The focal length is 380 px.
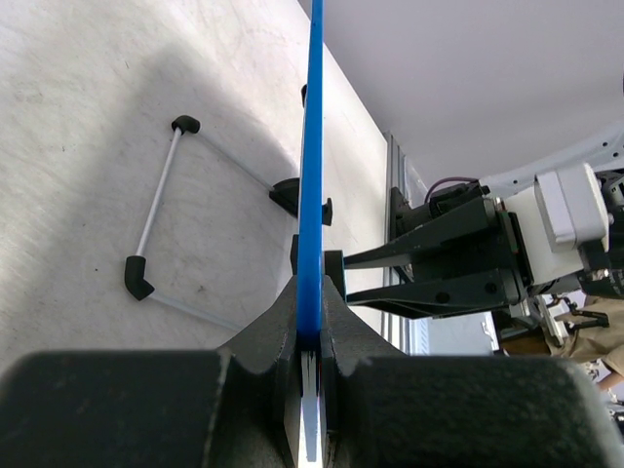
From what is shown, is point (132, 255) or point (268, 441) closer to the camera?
point (268, 441)

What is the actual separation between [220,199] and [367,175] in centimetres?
36.8

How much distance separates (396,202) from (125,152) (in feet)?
1.614

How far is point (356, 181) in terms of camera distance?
0.578 meters

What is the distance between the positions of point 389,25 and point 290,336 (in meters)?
0.775

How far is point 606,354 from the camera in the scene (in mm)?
2140

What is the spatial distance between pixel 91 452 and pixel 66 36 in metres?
0.291

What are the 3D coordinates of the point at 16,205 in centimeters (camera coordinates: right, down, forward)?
(-14.4, -1.7, 18.2)

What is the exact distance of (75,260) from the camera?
0.643 ft

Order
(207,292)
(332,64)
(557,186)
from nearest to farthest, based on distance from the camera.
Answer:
(557,186)
(207,292)
(332,64)

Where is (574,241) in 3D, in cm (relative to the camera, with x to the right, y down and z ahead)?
(13.7, 0.1, 19.8)

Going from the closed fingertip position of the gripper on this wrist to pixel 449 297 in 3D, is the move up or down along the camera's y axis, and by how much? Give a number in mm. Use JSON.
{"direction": "down", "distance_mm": 21}

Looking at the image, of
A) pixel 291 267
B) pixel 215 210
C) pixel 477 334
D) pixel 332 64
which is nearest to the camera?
pixel 215 210

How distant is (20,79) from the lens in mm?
206

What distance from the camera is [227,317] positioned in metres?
0.268

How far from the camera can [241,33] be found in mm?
421

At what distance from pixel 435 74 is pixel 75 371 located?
2.798ft

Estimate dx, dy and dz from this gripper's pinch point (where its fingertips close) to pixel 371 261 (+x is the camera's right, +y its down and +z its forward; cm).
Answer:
(4.5, -0.1, 13.7)

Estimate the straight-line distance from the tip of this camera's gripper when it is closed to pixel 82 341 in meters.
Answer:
0.121

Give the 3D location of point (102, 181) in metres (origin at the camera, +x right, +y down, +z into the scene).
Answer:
(-0.125, -0.035, 0.225)

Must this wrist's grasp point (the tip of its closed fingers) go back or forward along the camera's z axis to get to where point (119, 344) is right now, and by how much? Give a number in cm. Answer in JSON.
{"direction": "forward", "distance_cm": 4.9}

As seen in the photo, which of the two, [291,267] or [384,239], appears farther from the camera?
[384,239]

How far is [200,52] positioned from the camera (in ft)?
1.133

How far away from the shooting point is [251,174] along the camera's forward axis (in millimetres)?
350

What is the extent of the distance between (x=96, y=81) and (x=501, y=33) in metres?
0.720

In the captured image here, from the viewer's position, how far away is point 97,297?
0.651 ft

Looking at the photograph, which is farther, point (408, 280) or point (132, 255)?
point (408, 280)
